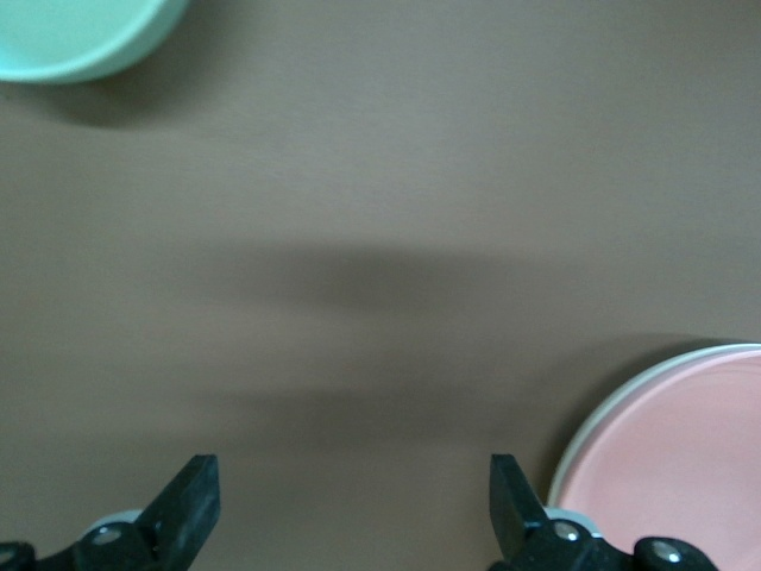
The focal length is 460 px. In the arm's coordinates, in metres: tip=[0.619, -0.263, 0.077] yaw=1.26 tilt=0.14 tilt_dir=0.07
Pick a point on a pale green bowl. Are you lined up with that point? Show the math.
Pale green bowl: pixel (73, 37)
Where the gripper would land: (356, 374)
Gap right in the picture ≈ -0.115 m
Gap up in the picture ≈ 0.163 m
Picture right, in the arm's axes = (cos(yaw), sin(yaw)) = (cos(1.26), sin(1.26)) = (0.306, 0.952)
Picture up, in the arm's axes = (-sin(yaw), cos(yaw)) = (-0.952, 0.306)
Move = gap right × picture right + gap up × picture up = -0.115 × (0.306, 0.952) + 0.163 × (-0.952, 0.306) = (-0.190, -0.060) m
New position = tip + move = (0.619, -0.263) + (-0.190, -0.060) = (0.429, -0.323) m
Distance to move = √((-0.190)² + (-0.060)²) = 0.199 m
Lined up (within 0.02 m)? 0.199 ≥ 0.02, so no
